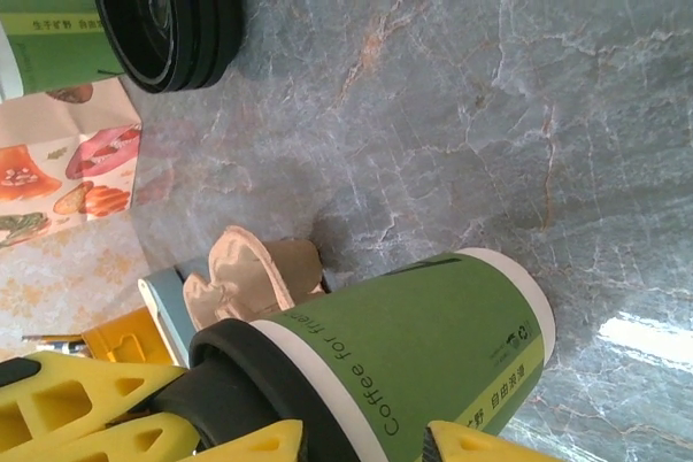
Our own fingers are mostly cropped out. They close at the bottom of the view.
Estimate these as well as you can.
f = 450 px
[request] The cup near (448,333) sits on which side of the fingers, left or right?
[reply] Right
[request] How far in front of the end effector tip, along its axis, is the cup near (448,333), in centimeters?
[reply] Around 4 centimeters
